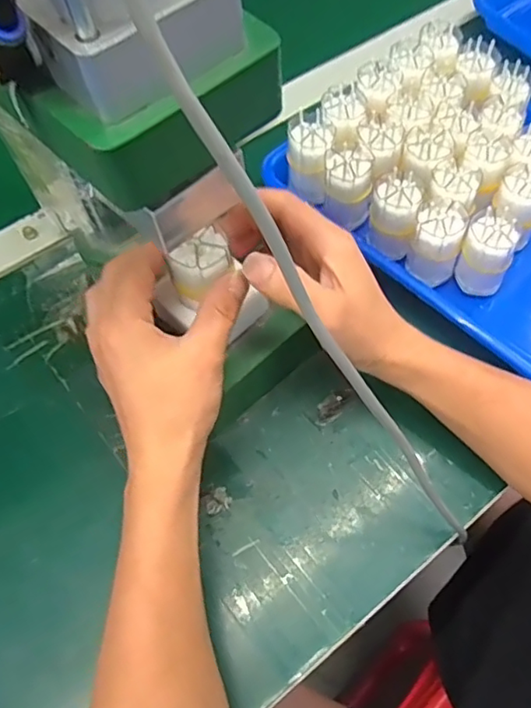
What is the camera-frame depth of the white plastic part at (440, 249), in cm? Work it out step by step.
Edges: (452, 204), (428, 286)
Actual size parallel to the image plane ≈ 6.7 cm
Size in the image = sqrt((452 - 428)^2 + (286 - 204)^2) = 85 px
Focal length ≈ 580 px
Distance from the camera = focal length * actual size / size in the image = 580 * 6.7 / 85 = 45.7 cm
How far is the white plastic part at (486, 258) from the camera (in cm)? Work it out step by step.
Edges: (499, 215), (474, 296)
Actual size parallel to the image plane ≈ 6.7 cm
Size in the image = sqrt((499 - 474)^2 + (296 - 215)^2) = 85 px
Distance from the camera = focal length * actual size / size in the image = 580 * 6.7 / 85 = 45.7 cm
